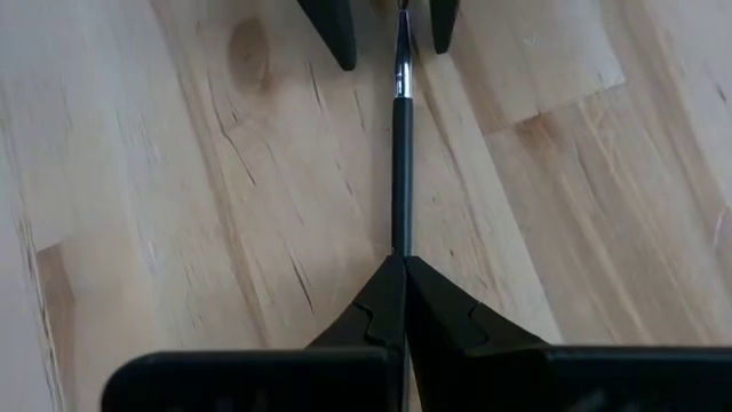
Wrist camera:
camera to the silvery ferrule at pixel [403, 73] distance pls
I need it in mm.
119
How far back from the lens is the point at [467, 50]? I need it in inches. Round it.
5
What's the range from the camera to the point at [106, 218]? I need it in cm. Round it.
14
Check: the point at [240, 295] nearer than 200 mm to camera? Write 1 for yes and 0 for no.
1
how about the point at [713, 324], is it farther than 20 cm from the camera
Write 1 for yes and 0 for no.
0
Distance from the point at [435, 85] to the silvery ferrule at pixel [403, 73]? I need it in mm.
11
